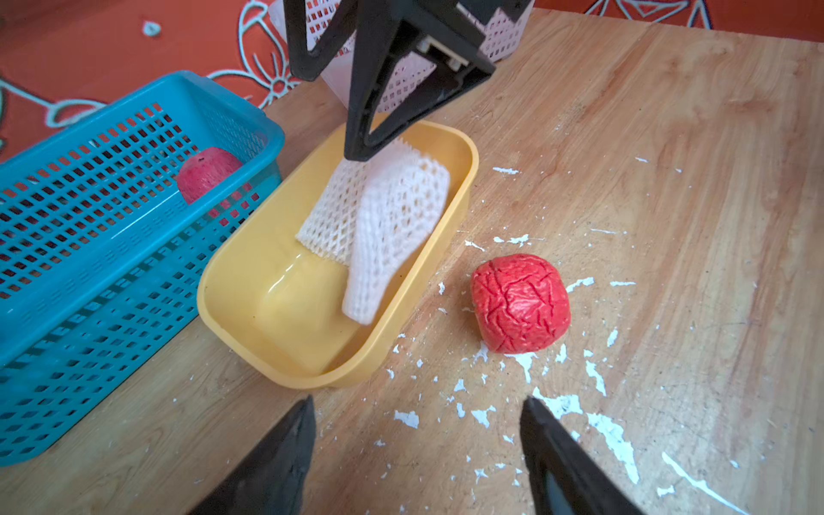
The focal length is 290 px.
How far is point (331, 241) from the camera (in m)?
0.273
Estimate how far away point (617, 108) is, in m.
0.353
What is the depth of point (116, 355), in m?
0.241
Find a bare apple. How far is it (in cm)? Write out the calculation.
Position in the image: (520, 303)
Edge pixels: (474, 312), (568, 295)
Apparent size = sqrt((568 - 474)^2 + (312 - 295)^2) = 96 px
Physical size: about 5.9 cm
Distance = focal length * physical size / apparent size = 290 * 5.9 / 96 = 17.8 cm
